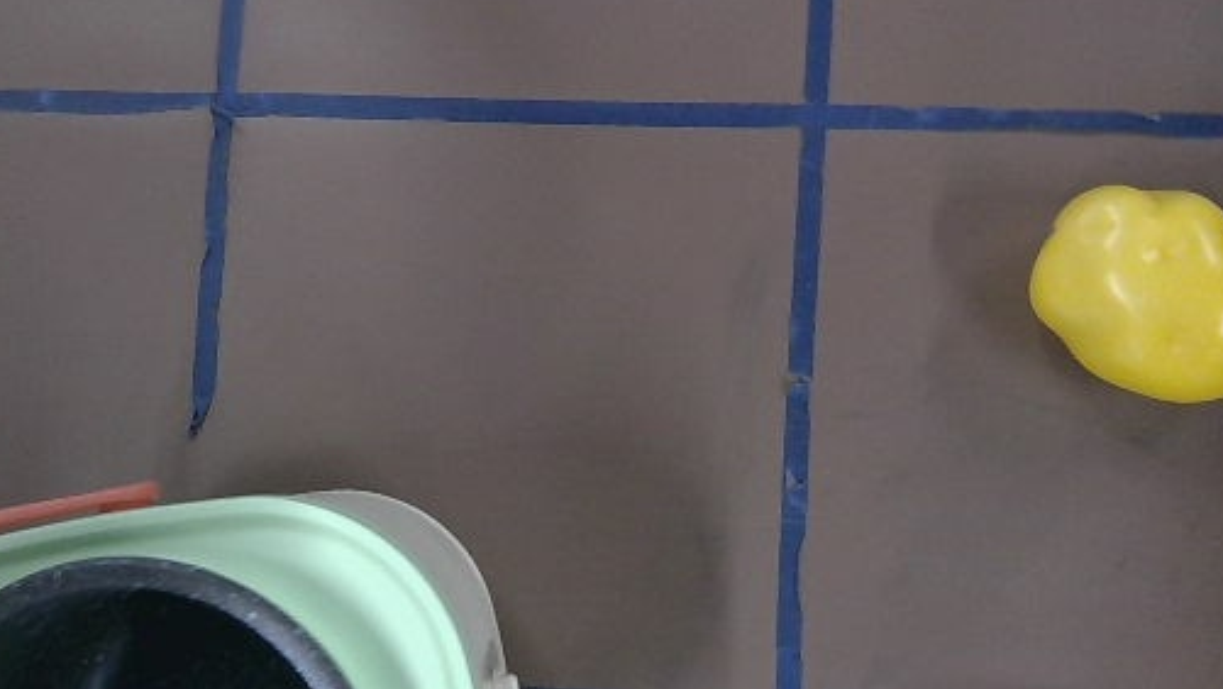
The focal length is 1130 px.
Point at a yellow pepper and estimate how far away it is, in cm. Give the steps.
Position in the image: (1143, 274)
Edge pixels: (1144, 191), (1144, 392)
Apparent size = 392 - 191 = 201 px
Actual size: about 7.1 cm
Depth = focal length * actual size / apparent size = 1130 * 7.1 / 201 = 39.9 cm
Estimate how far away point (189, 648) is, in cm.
41.5
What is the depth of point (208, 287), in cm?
47.6
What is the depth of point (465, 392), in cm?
46.4
